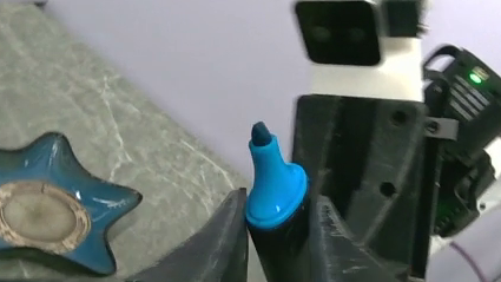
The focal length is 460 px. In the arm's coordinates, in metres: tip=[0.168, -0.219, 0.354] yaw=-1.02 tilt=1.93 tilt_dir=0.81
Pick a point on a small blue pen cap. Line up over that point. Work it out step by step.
Small blue pen cap: pixel (281, 182)
Spot straight below the gripper: (283, 204)
Gap right in the picture ≈ -0.009 m
Gap up in the picture ≈ -0.010 m (as if seen from straight overhead; perspective puts the point's pixel above the landing spot)
Picture right, in the arm's axes = (cos(yaw), sin(yaw)) = (cos(-1.02), sin(-1.02)) = (0.523, -0.852)
Picture up, in the arm's axes = (-sin(yaw), cos(yaw)) = (0.852, 0.523)
Move = gap right · picture right + gap up · picture up = -0.009 · (0.523, -0.852) + (-0.010) · (0.852, 0.523) = (-0.013, 0.002) m
Goal = tip + move = (0.168, -0.219) + (-0.013, 0.002) = (0.155, -0.217) m
Length of the move = √((-0.013)² + 0.002²) = 0.013 m
Lined up to begin with (within 0.02 m)? 0.013 < 0.02, so yes
